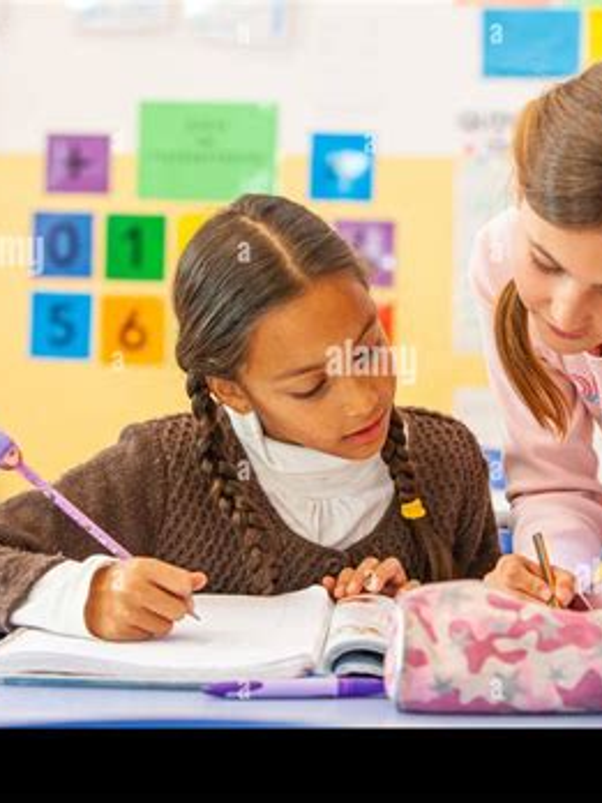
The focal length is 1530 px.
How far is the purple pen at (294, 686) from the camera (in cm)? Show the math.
Edges: (203, 691), (384, 686)
Physical size parallel to the image plane ≈ 8.8 cm
Size in pixels = √((384 - 203)² + (691 - 686)²) = 181 px
Depth = focal length · physical size / size in pixels = 1530 · 8.8 / 181 = 74.4 cm
